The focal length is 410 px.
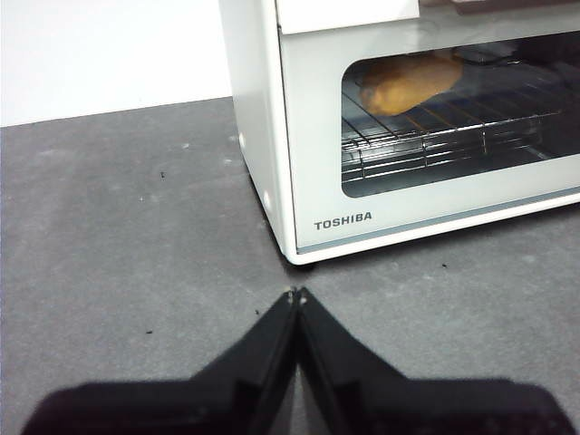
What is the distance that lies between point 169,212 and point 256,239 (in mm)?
103

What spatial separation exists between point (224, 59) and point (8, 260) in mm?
452

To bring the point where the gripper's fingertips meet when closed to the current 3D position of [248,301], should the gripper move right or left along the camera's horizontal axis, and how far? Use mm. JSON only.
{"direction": "left", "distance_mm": 35}

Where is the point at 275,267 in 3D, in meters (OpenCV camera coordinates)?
(-0.017, 0.039, 0.323)

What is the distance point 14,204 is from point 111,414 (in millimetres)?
473

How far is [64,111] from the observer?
2.157 ft

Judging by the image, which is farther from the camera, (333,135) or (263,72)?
(333,135)

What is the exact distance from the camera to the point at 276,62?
20.8 centimetres

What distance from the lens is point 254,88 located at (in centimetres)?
26.2

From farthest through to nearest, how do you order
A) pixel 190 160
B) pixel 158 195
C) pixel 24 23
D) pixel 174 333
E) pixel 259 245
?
1. pixel 24 23
2. pixel 190 160
3. pixel 158 195
4. pixel 259 245
5. pixel 174 333

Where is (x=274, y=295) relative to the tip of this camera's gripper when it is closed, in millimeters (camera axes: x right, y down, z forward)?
(-17, 27, 175)

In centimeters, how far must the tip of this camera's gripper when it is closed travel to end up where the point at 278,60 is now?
13.8

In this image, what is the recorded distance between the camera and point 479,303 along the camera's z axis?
0.279 meters

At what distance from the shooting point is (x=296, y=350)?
0.368 feet

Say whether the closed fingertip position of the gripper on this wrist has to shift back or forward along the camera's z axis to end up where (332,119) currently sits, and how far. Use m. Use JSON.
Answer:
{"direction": "forward", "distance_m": 0.110}

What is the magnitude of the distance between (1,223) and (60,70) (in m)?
0.324

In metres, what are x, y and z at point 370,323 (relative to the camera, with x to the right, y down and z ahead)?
(0.048, 0.069, 0.271)

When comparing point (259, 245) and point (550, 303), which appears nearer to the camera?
point (550, 303)

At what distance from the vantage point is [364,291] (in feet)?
0.970

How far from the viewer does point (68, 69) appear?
62.7cm

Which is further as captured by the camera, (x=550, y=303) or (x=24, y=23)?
(x=24, y=23)

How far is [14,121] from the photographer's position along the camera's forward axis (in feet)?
2.128

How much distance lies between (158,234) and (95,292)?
0.254 ft

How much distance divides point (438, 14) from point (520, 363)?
0.654 feet

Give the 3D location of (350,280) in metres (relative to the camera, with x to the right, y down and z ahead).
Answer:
(0.040, 0.047, 0.306)

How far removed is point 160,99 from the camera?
683 millimetres

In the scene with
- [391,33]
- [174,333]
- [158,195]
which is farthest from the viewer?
[158,195]
